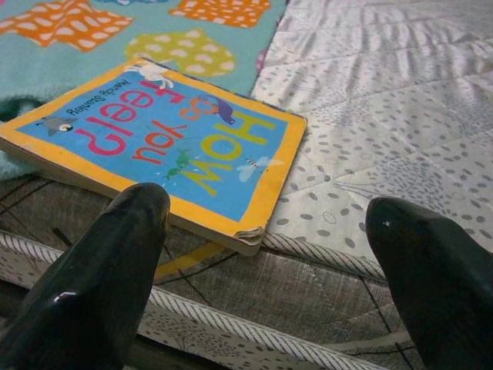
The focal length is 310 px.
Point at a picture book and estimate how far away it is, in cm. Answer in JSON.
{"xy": [158, 147], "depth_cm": 23.3}
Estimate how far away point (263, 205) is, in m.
0.210
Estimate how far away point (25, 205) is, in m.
0.231
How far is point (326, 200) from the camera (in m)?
0.236
